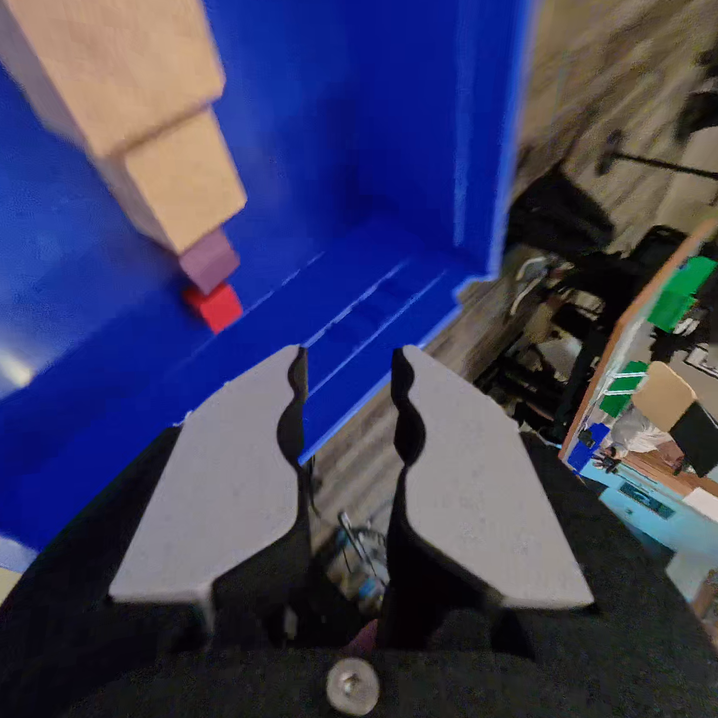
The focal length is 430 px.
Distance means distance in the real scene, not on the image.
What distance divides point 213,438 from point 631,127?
3.380m

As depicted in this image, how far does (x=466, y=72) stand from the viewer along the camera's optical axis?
206 millimetres

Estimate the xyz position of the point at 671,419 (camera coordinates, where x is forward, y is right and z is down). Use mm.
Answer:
(2053, 1460, 301)

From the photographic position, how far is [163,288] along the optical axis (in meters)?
0.232

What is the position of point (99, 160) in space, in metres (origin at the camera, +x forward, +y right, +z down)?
(0.174, -0.102, -0.077)

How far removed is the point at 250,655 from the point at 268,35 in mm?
248

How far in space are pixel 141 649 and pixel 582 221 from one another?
7.307ft

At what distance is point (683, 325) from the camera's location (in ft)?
7.247

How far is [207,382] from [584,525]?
0.711 feet

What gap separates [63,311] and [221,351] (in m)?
0.084

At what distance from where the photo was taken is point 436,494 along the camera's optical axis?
77mm

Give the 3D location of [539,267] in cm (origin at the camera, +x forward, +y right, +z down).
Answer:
(256.0, 103.2, -50.5)

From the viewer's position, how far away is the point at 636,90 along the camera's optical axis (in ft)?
8.171

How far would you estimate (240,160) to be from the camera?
0.758 feet

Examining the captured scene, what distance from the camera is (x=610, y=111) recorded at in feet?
7.845

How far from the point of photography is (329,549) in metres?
2.502

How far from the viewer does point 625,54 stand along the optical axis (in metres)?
2.181
